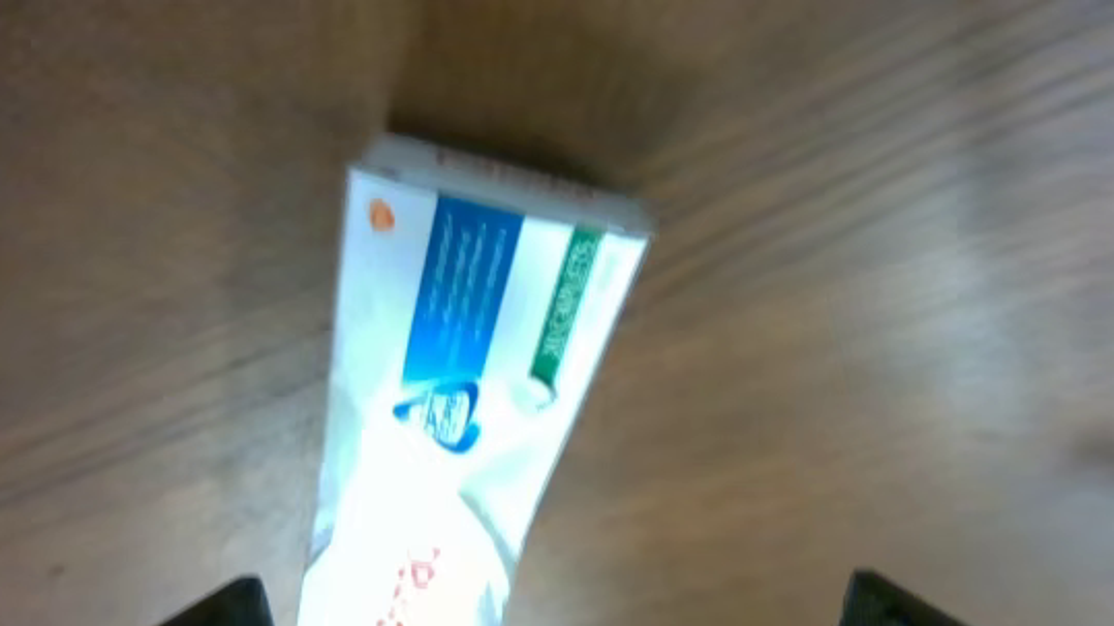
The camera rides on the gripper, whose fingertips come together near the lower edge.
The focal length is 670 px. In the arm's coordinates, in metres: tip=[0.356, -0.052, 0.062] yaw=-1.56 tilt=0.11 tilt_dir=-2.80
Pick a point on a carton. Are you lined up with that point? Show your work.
Carton: at (468, 393)
Spot straight below the gripper: (548, 418)
Gap right in the picture ≈ -0.016 m
Gap up in the picture ≈ 0.007 m
Picture right, in the arm's axes = (cos(yaw), sin(yaw)) = (cos(-1.56), sin(-1.56)) = (0.011, -1.000)
Picture up, in the arm's axes = (-sin(yaw), cos(yaw)) = (1.000, 0.011)
Move = gap right · picture right + gap up · picture up = -0.016 · (0.011, -1.000) + 0.007 · (1.000, 0.011) = (0.007, 0.016) m
Goal = tip + move = (0.356, -0.052) + (0.007, 0.016) = (0.363, -0.036) m
Length of the move = √(0.007² + 0.016²) = 0.017 m
Lined up (within 0.02 m)? 0.017 < 0.02, so yes
